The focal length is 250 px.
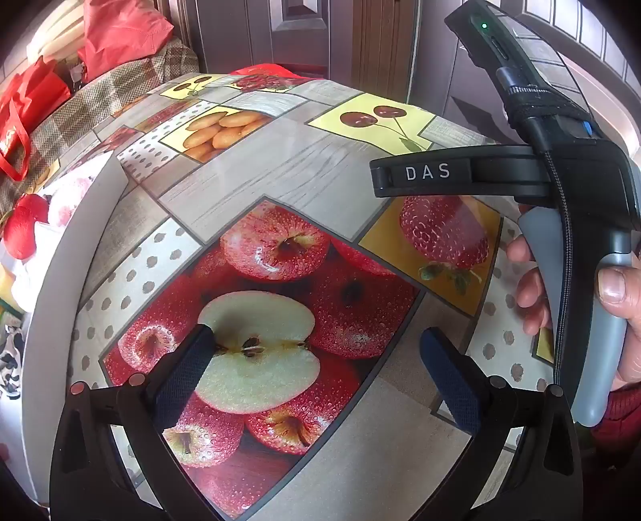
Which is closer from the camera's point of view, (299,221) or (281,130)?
(299,221)

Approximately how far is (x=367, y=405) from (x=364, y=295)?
5.5 centimetres

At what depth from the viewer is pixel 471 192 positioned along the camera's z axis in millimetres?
76

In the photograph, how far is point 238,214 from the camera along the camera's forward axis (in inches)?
6.20

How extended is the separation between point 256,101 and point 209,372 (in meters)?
0.309

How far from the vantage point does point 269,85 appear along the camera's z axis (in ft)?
0.978

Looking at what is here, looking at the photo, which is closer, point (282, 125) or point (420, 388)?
point (420, 388)

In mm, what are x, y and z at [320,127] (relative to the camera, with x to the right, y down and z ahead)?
(3, -135, 220)

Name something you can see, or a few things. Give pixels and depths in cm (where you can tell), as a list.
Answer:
- white box (80, 225)
- fruit-print tablecloth (281, 168): 18.3 cm

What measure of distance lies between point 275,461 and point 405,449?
5.7cm

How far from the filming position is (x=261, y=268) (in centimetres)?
13.3

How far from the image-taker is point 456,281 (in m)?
0.128

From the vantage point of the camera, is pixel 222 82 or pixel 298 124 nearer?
pixel 298 124

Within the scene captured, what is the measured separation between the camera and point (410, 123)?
0.223 metres

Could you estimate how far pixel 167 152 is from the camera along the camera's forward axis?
8.60 inches

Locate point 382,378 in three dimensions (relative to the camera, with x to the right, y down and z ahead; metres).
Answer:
(0.030, 0.053, 0.102)

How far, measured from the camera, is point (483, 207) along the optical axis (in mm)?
161

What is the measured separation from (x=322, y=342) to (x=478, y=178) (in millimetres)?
97
